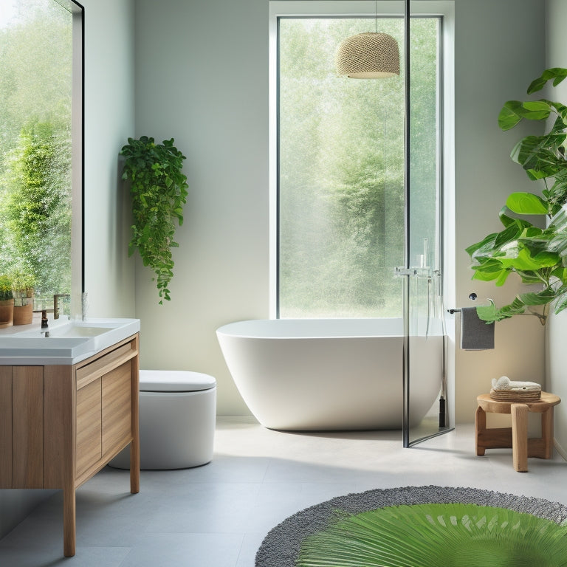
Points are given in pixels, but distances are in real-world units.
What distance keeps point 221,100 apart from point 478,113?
68.8 inches

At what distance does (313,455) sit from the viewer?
155 inches

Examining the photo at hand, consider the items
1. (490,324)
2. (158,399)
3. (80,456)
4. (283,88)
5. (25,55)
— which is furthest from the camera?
(283,88)

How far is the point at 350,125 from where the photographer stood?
17.1ft

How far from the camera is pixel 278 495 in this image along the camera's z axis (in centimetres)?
329

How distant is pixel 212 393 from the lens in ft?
12.2

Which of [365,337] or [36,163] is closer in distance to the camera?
[36,163]

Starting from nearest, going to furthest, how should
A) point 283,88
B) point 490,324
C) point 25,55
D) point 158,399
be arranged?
1. point 25,55
2. point 158,399
3. point 490,324
4. point 283,88

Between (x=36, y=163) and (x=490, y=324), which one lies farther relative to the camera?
(x=490, y=324)

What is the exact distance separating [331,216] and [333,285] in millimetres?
524

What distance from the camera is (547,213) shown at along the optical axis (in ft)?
13.2

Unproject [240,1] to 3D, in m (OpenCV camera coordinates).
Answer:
(-0.30, -1.95, 4.75)

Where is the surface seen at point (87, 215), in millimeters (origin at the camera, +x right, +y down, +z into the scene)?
(-1102, -384, 3854)

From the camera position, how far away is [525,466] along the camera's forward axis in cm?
367

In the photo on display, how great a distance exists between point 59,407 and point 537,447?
8.96 ft

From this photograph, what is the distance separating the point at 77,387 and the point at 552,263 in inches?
98.3

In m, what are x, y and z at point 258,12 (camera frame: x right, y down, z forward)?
(-0.18, -1.88, 4.75)

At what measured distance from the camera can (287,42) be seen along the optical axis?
5.11 meters

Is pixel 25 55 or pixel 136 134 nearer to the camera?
pixel 25 55

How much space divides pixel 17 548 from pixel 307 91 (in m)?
3.72

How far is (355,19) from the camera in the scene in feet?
16.7

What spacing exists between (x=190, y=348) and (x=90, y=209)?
52.6 inches

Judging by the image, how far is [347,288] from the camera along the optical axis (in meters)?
5.21
